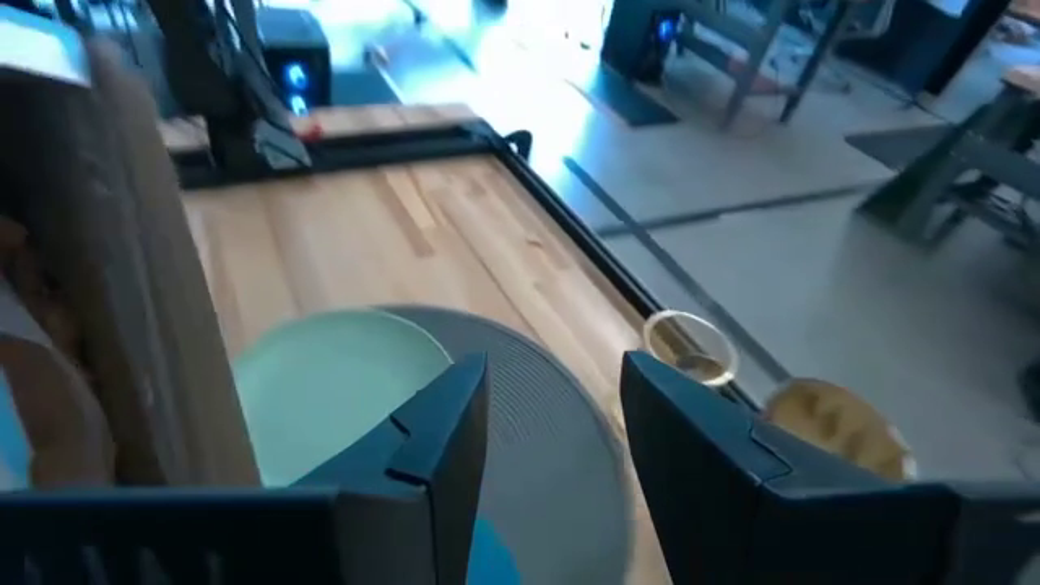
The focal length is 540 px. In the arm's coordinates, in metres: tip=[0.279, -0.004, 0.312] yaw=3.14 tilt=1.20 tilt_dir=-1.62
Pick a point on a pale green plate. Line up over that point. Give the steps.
Pale green plate: at (327, 374)
Where the gripper would land: below the image
Offset right in the image ≈ -0.146 m
Offset up in the image ≈ 0.248 m
Image right, in the arm's axes = (cos(yaw), sin(yaw)) = (cos(3.14), sin(3.14)) = (-1.000, 0.002)
Image up, in the arm's axes = (-sin(yaw), cos(yaw)) = (-0.002, -1.000)
Move = offset right × image right + offset up × image up = -0.146 × (-1.000, 0.002) + 0.248 × (-0.002, -1.000) = (0.146, -0.248) m
Target = tip + move = (0.279, -0.004) + (0.146, -0.248) = (0.425, -0.252) m
Length of the move = √(0.146² + (-0.248)²) = 0.288 m
Lined up before moving (within 0.02 m)? 0.288 ≥ 0.02, so no
